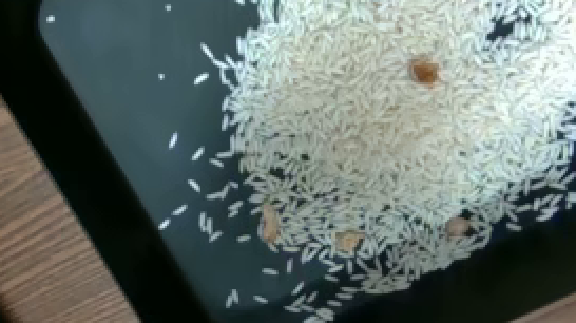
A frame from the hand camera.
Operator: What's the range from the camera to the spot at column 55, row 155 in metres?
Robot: 0.253 meters
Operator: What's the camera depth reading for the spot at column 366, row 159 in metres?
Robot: 0.270 meters
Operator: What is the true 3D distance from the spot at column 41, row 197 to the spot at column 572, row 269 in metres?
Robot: 0.209 meters
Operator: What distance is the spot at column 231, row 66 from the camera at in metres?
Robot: 0.259 meters
